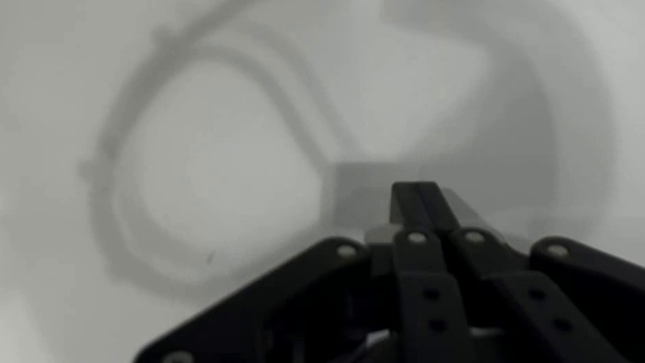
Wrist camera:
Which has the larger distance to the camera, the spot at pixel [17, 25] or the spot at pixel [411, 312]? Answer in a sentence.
Out of the spot at pixel [17, 25] and the spot at pixel [411, 312], the one further from the camera is the spot at pixel [17, 25].
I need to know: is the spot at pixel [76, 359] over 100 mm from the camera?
Yes
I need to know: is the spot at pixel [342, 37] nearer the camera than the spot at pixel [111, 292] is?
Yes
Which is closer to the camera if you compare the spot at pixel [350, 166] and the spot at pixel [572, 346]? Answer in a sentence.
Between the spot at pixel [350, 166] and the spot at pixel [572, 346], the lens is nearest to the spot at pixel [572, 346].
